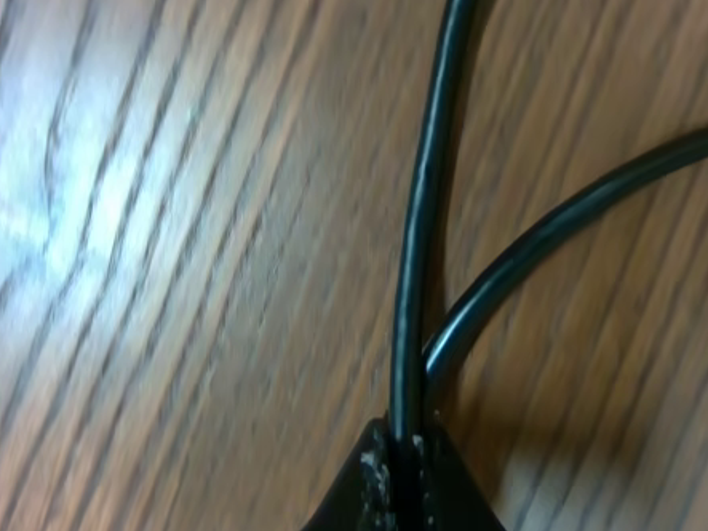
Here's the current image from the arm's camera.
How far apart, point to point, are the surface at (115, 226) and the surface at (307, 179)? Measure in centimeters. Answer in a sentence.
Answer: Between the surface at (115, 226) and the surface at (307, 179), the distance is 3.5 cm.
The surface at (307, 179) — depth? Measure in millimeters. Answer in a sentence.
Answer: In camera coordinates, the surface at (307, 179) has a depth of 90 mm.
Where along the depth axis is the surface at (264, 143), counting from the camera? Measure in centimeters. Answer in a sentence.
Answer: The surface at (264, 143) has a depth from the camera of 9.1 cm.
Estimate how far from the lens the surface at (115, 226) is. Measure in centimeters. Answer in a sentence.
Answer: The surface at (115, 226) sits 9.5 cm from the camera.
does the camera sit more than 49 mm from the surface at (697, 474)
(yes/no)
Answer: Yes.
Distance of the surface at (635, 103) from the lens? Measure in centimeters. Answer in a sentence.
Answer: The range from the camera to the surface at (635, 103) is 7.9 cm.
